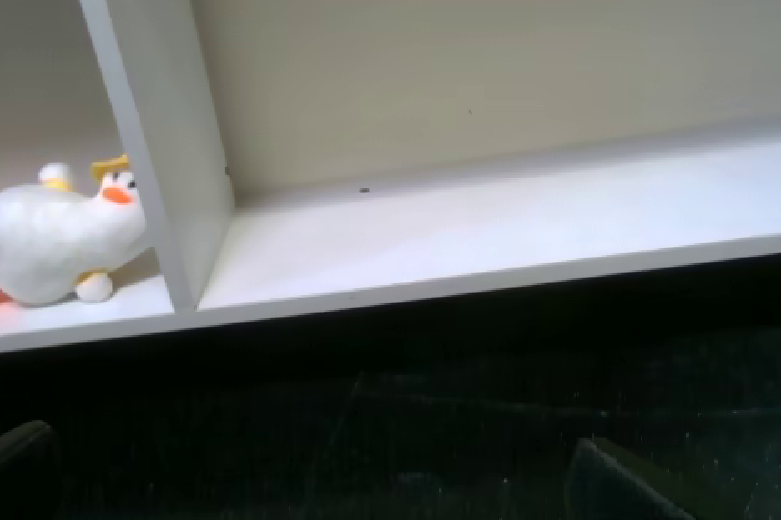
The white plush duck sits eleven inches from the gripper's fingertips.
